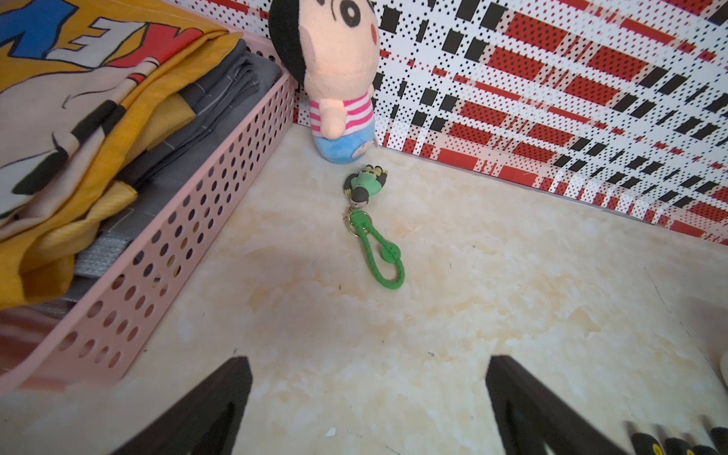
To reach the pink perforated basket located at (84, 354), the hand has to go left.
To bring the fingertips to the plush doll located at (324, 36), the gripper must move 4 cm left, 12 cm up and 20 cm forward.
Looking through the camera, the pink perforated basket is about 13 cm away.
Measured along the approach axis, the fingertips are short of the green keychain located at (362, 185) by 22 cm.
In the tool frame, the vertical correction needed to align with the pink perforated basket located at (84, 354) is 3 cm down.
